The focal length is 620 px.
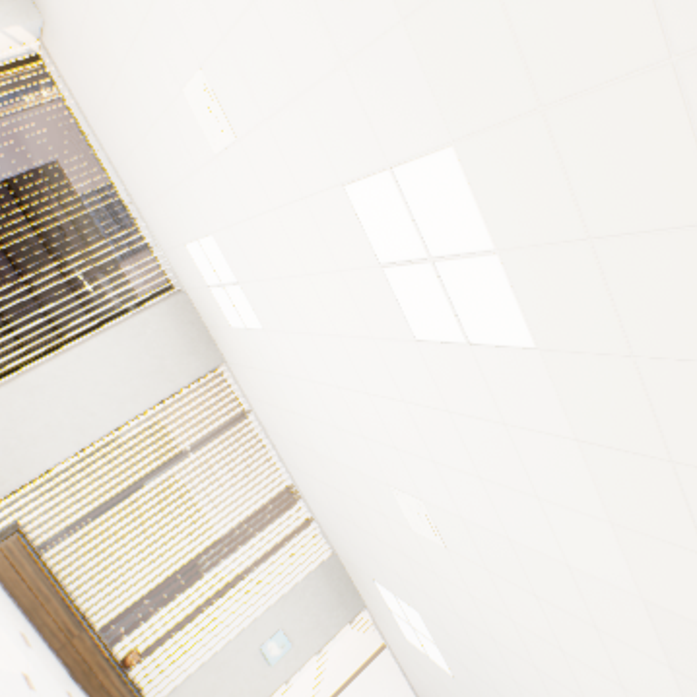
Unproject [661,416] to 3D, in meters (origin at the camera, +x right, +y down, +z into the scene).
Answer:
(1.24, 0.26, 2.37)

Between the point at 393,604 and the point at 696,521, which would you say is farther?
the point at 393,604

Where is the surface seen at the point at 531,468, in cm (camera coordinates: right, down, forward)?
(101, 65, 337)

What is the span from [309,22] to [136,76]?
8.90 feet

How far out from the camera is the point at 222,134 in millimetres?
4262

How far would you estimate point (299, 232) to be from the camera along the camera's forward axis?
411 centimetres

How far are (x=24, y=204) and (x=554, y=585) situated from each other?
2466 inches

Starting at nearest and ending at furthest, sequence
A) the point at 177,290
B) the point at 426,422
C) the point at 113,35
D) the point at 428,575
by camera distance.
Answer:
the point at 426,422 → the point at 113,35 → the point at 428,575 → the point at 177,290

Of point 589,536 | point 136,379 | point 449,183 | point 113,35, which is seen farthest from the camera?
point 136,379

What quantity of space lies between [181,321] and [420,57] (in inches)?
222

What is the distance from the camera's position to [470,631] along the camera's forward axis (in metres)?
5.76

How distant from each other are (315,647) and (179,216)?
590 centimetres

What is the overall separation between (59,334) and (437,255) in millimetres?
61996

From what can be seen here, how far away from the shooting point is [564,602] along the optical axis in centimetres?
393

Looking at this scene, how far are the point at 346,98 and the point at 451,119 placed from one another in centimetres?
70

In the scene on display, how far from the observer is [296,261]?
4.42 metres

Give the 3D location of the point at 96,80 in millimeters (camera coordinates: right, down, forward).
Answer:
(-2333, -2525, 5891)

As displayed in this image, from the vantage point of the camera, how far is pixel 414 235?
3.06 metres

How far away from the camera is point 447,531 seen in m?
4.87

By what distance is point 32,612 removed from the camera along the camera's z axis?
651cm

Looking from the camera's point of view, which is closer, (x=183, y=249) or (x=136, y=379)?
(x=183, y=249)

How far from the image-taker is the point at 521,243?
8.12 feet

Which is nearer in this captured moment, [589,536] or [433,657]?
[589,536]
